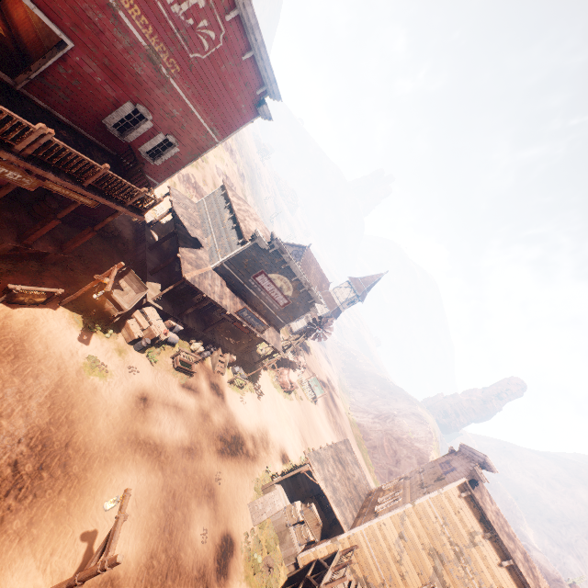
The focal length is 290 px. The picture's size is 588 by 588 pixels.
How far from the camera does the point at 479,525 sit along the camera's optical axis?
14.6 m

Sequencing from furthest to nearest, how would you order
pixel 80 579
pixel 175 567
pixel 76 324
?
pixel 76 324 > pixel 175 567 > pixel 80 579

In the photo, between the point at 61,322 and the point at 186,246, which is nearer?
the point at 61,322

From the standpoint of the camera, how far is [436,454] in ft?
199

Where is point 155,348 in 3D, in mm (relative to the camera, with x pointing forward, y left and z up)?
(16594, 7804, -3085)

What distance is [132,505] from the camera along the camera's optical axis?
10797mm

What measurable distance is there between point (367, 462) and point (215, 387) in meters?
43.6

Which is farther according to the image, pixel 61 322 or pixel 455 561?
pixel 455 561

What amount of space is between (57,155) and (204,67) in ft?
21.3

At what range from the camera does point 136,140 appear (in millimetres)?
13062

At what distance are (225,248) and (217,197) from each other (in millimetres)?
6073

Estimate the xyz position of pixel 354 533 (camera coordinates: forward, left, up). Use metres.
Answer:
(16.23, -3.32, -13.22)

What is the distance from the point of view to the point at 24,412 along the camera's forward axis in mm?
9305

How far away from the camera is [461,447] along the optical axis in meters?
22.5

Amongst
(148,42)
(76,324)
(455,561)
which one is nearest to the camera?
(148,42)

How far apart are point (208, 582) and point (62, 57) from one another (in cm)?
1962

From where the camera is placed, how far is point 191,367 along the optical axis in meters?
18.4

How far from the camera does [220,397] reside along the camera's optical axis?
20.1 m

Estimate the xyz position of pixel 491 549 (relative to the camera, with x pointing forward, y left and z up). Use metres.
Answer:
(14.19, -9.55, -12.35)

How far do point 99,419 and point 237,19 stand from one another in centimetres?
1590

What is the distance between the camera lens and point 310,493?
22.4 m

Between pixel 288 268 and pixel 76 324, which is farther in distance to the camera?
pixel 288 268

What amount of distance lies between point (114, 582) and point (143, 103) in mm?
16715
